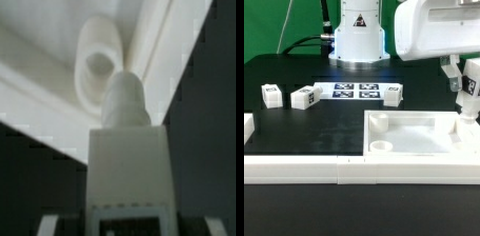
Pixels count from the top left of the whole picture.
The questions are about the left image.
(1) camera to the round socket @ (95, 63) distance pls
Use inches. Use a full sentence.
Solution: The round socket @ (95, 63) lies at roughly 6.7 inches from the camera.
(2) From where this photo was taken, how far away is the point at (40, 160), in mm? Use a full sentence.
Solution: Relative to the camera, the point at (40, 160) sits at a depth of 213 millimeters.
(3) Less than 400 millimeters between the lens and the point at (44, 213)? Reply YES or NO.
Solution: YES
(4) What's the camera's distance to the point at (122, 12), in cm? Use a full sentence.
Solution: In camera coordinates, the point at (122, 12) has a depth of 16.3 centimeters.
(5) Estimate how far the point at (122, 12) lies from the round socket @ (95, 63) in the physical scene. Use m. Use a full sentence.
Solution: Measured point to point, the round socket @ (95, 63) and the point at (122, 12) are 0.028 meters apart.
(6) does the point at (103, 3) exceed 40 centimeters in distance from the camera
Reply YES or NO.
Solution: NO
